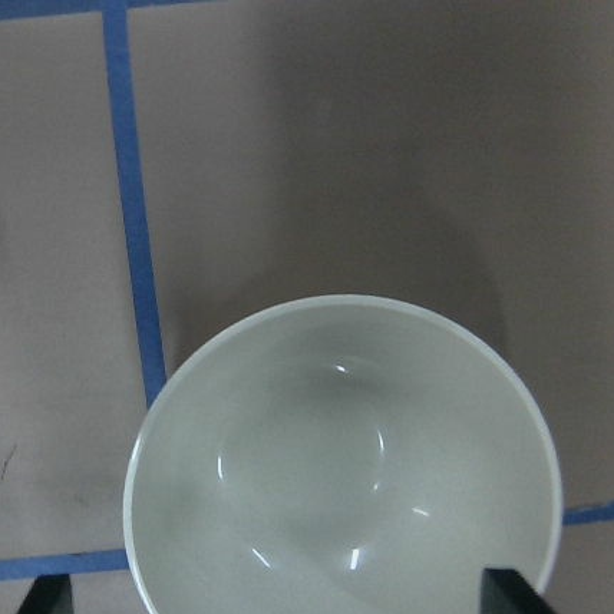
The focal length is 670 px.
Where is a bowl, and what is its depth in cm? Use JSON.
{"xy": [346, 455], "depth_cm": 29.8}
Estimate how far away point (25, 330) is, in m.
0.287
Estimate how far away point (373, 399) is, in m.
0.294
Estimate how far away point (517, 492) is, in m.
0.245
